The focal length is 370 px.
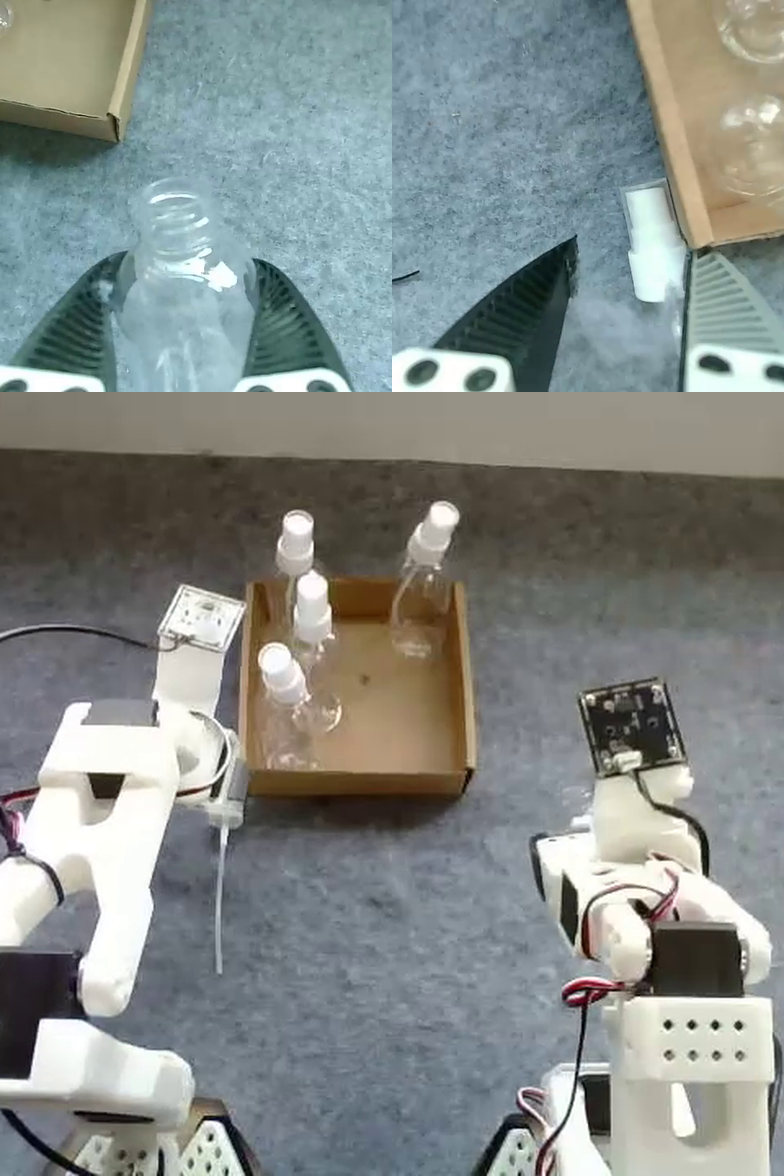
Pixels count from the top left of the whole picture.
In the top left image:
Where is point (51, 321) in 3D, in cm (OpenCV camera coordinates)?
(-3.5, 3.0, 8.9)

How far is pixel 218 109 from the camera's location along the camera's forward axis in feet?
0.800

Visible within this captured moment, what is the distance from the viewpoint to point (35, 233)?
8.52 inches

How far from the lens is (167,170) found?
23.2 centimetres

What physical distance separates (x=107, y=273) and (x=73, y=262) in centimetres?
11.2

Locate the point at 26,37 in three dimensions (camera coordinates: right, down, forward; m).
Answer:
(-0.110, -0.103, 0.240)

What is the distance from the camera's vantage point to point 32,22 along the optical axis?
24.3 centimetres

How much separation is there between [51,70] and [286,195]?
0.559ft

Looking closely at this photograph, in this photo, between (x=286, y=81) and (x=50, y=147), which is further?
(x=286, y=81)

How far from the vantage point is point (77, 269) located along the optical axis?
0.705 ft

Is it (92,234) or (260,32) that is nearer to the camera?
(92,234)

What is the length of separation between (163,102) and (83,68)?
2.20 inches

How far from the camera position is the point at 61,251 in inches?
8.50

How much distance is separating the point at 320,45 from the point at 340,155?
0.269ft

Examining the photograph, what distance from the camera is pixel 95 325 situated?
0.309 feet

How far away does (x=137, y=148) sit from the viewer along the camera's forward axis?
0.765 feet
